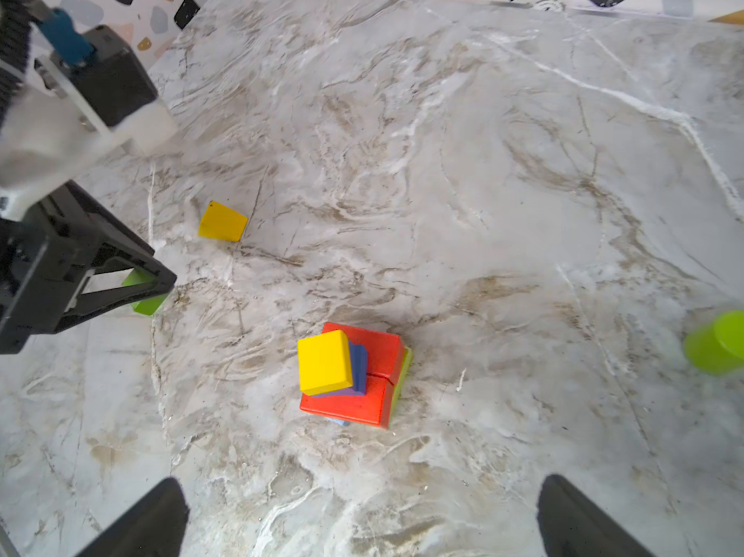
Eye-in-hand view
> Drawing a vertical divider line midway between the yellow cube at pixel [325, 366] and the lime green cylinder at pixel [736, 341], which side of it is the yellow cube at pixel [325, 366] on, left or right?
left
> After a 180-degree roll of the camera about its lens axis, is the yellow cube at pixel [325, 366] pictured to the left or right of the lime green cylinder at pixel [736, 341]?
right
